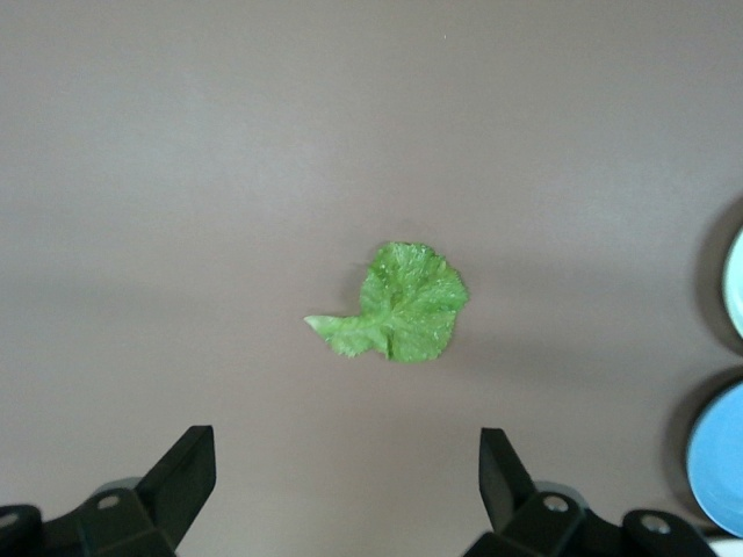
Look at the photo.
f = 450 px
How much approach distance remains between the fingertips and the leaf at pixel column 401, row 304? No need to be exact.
Close to 0.32 m.
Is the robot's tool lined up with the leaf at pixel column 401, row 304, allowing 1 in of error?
No
